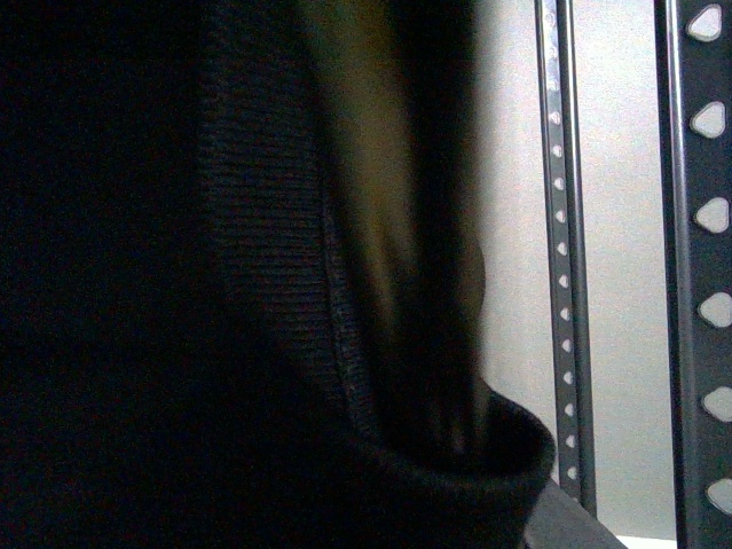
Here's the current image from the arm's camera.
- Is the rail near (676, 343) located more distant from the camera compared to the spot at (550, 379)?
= nope
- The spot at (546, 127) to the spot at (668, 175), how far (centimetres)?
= 56.5
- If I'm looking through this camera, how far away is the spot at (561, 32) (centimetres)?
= 76.0
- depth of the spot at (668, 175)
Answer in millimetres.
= 269
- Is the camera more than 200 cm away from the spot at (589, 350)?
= nope
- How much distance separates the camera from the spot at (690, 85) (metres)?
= 0.259
